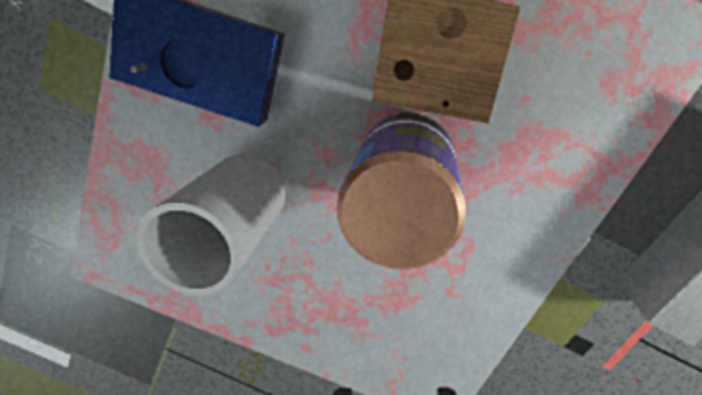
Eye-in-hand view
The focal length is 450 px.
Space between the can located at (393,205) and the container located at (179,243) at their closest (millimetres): 67 mm
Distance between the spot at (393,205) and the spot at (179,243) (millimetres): 168 mm
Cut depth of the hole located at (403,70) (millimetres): 15 mm
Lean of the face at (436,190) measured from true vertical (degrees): 89 deg
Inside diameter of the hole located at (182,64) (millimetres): 34 mm
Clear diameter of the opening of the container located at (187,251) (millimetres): 56 mm
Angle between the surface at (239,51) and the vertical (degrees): 90 deg
